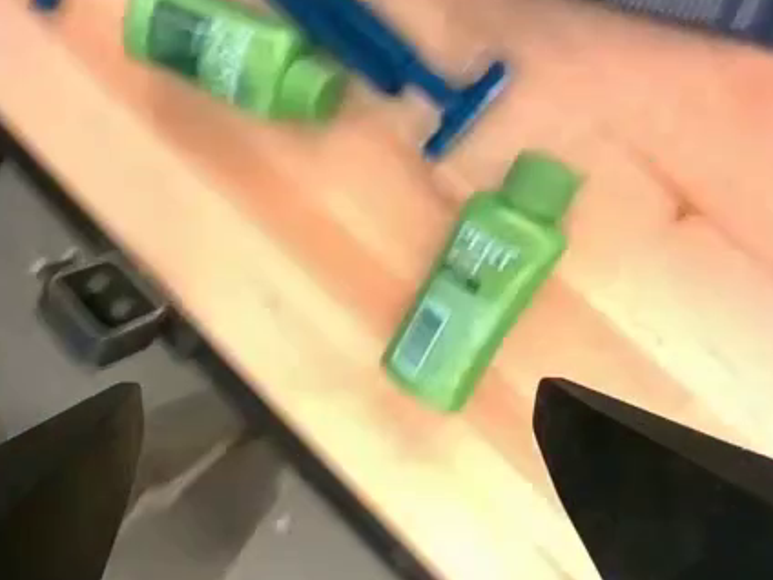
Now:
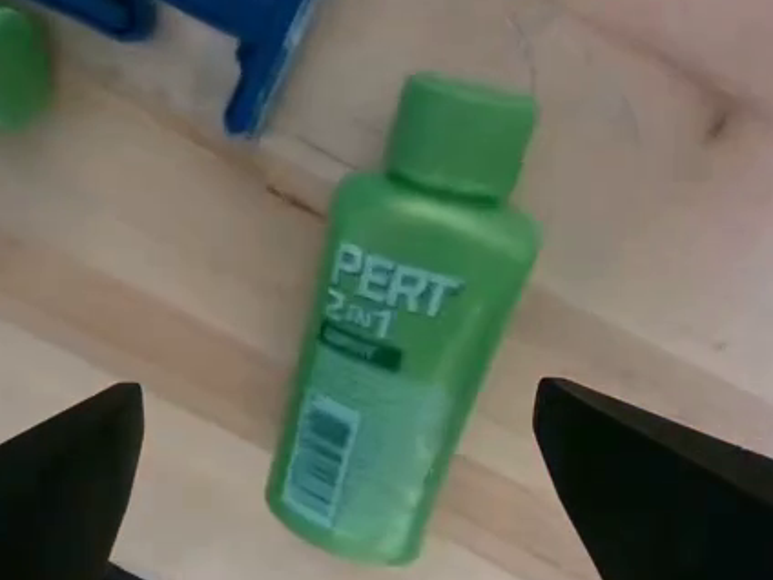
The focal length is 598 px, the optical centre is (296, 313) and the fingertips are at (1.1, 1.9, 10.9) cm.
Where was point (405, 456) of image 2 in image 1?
[468, 341]
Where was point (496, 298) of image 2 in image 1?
[536, 270]
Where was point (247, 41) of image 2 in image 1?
[446, 113]
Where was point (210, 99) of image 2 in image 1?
[418, 137]
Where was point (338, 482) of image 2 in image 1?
[422, 349]
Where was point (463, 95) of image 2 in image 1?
[547, 166]
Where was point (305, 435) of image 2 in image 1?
[416, 322]
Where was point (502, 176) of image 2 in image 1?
[557, 210]
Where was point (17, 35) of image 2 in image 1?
[335, 82]
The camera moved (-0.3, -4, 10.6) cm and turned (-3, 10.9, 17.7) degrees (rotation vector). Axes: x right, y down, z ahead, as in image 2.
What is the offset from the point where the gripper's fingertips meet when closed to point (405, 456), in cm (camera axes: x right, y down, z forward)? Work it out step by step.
In image 1: (468, 341)
Lens distortion: small
Without the rotation = (468, 341) rotated by (3, -10.9, -17.7) degrees = (347, 275)
Disparity in y = 275 - 456 = -181 px
Pixels from centre = 275 - 313 = -38 px
Depth = (focal length * move down - pixels from centre * move ahead) / disparity = (598 * (-4) - (-38) * 10.6) / (-181) = (-2392 - (-402.8)) / (-181) = -1989.2 / (-181) = 11.0 cm
Right of the camera = (x - centre x) * depth / focal length = (405 - 296) * 11.0 / 598 = 2.0 cm
Down from the camera = (y - centre y) * depth / focal length = (456 - 313) * 11.0 / 598 = 2.6 cm
Offset = (right, down, depth) - fingertips = (2.0, 2.6, 11.0) - (1.1, 1.9, 10.9) = (0.9, 0.7, 0.1) cm
Is that point where the fingertips would close? yes
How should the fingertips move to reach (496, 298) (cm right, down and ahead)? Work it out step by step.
In image 1: (536, 270)
Lens distortion: small
Without the rotation = (536, 270) rotated by (3, -10.9, -17.7) degrees = (387, 191)
Disparity in x = 387 - 496 = -109 px
Pixels from centre = 387 - 296 = 91 px
Depth = (focal length * move right - pixels from centre * move ahead) / disparity = (598 * (-0.3) - 91 * 10.6) / (-109) = (-179.4 - 964.6) / (-109) = -1144 / (-109) = 10.5 cm
Right of the camera = (x - centre x) * depth / focal length = (496 - 296) * 10.5 / 598 = 3.5 cm
Down from the camera = (y - centre y) * depth / focal length = (298 - 313) * 10.5 / 598 = -0.3 cm
Offset = (right, down, depth) - fingertips = (3.5, -0.3, 10.5) - (1.1, 1.9, 10.9) = (2.4, -2.2, -0.4) cm
Is that point where the fingertips would close? no
